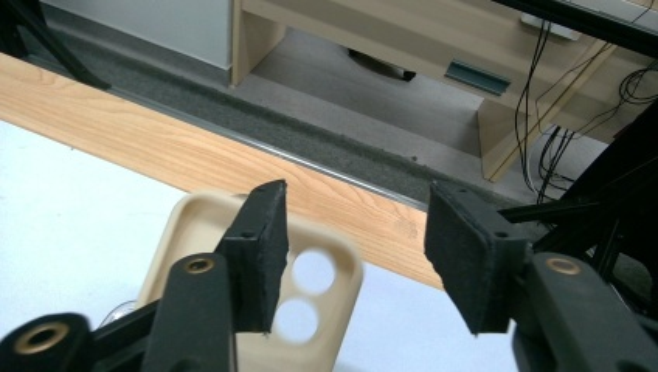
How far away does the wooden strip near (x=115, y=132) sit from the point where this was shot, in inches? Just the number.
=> 12.9
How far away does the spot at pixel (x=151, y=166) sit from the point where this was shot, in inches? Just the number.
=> 12.2
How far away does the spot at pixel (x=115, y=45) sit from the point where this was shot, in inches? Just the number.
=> 57.2
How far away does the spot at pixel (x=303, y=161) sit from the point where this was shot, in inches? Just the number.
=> 49.9
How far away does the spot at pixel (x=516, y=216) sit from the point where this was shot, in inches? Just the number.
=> 43.2
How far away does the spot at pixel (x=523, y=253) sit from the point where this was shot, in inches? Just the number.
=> 2.7
